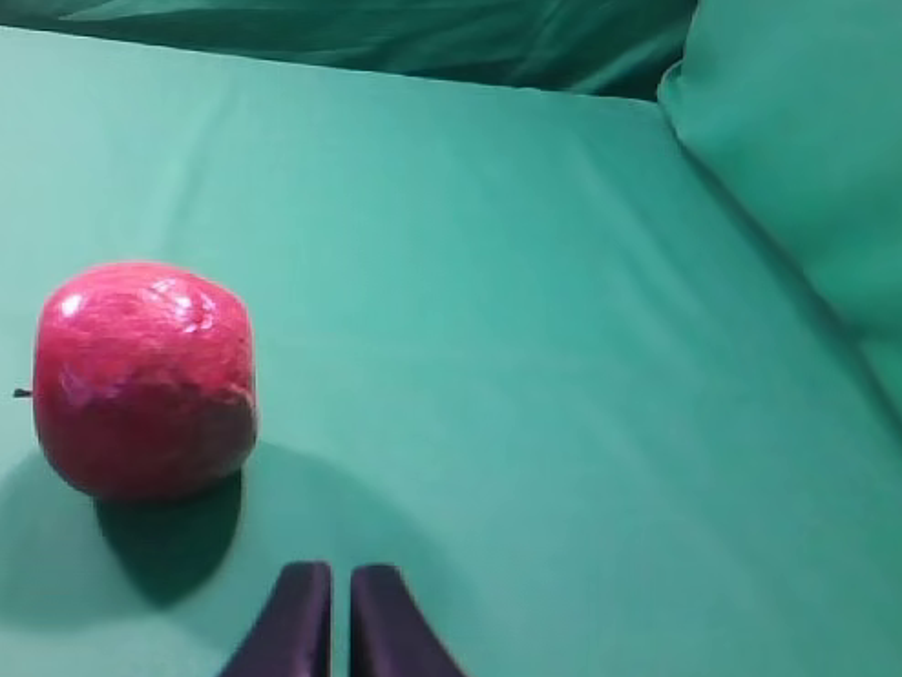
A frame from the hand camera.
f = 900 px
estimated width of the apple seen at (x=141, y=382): 0.067 metres
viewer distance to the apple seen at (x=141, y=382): 0.268 metres
